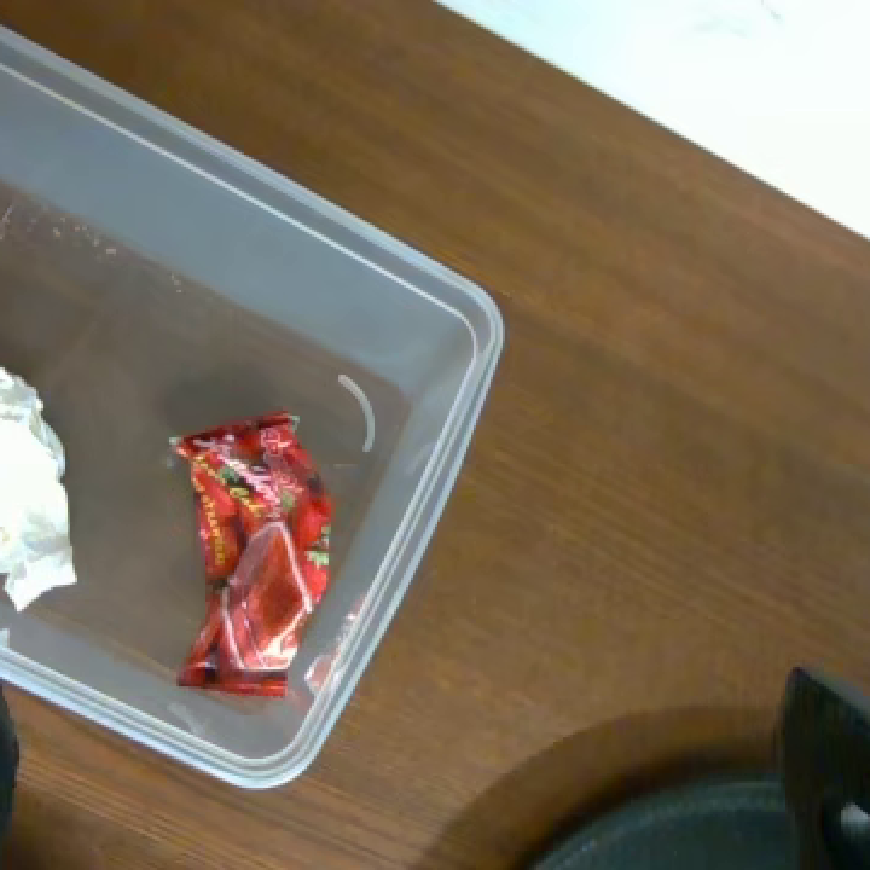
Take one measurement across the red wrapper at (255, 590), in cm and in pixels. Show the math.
Real size ≈ 10.9 cm
Opposite edges: (252, 422), (258, 695)
Size in pixels = √((258 - 252)² + (695 - 422)²) = 273 px
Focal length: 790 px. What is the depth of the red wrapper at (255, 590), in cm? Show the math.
Distance = focal length × real size / size in pixels = 790 × 10.9 / 273 = 31.5 cm
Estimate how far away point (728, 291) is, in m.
0.434
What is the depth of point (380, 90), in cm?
42.1
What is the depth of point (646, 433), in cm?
40.1
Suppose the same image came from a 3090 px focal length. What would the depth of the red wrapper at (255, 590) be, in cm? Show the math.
Distance = focal length × real size / size in pixels = 3090 × 10.9 / 273 = 123.4 cm
